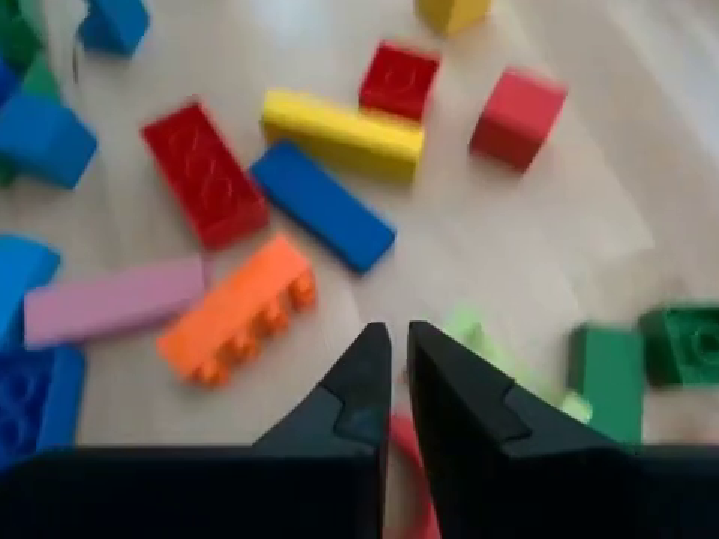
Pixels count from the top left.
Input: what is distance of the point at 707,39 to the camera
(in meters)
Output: roughly 0.267 meters
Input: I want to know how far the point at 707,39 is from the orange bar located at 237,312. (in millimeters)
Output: roughly 289 millimeters
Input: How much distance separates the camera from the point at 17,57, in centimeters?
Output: roughly 23.4 centimeters
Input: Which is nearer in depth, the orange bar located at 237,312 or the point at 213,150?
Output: the orange bar located at 237,312
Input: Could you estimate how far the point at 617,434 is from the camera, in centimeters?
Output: roughly 18.3 centimeters
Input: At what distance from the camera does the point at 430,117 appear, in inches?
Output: roughly 9.8 inches
